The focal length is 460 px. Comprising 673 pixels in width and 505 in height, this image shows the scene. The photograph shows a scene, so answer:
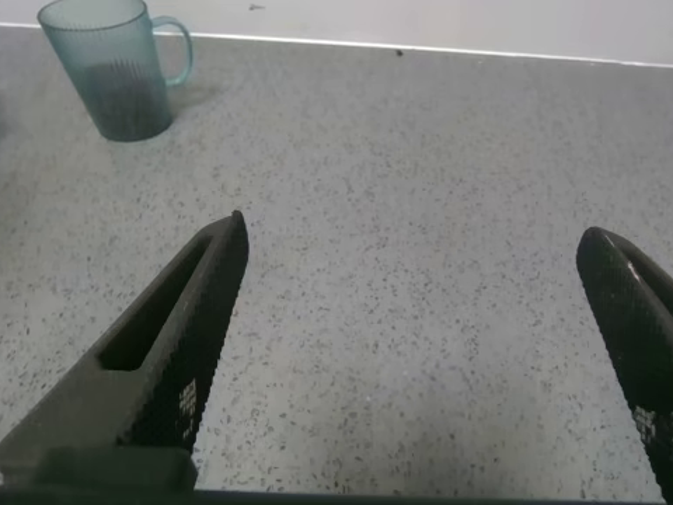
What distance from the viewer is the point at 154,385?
0.248 ft

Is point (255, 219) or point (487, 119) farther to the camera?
point (487, 119)

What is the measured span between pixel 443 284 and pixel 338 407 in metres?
0.122

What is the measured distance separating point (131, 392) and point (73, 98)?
545mm

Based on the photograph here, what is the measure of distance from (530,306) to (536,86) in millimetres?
352

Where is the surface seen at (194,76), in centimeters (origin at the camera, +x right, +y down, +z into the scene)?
(-16.7, -20.8, 55.4)

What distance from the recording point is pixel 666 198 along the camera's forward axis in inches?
15.68

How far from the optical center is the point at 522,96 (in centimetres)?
52.9

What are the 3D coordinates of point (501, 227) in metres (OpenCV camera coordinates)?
(0.139, -0.021, 0.374)

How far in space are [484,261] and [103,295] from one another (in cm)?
28.1

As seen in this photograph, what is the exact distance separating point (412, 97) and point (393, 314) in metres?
0.309

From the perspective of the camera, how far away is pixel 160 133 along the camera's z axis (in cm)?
47.2

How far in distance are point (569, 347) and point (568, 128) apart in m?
0.290

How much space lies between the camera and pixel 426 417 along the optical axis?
26.6cm

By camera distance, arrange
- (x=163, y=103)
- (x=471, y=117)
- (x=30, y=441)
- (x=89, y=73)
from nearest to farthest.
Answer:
(x=30, y=441)
(x=89, y=73)
(x=163, y=103)
(x=471, y=117)

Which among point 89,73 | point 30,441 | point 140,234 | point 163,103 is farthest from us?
point 163,103

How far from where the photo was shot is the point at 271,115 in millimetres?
496

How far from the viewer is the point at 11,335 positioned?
1.021ft

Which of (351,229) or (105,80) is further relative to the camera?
(105,80)

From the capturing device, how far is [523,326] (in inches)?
12.08

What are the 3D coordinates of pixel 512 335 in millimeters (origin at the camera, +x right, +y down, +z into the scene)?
(121, 57, 302)

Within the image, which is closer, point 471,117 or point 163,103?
point 163,103

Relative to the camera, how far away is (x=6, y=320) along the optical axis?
31.9cm
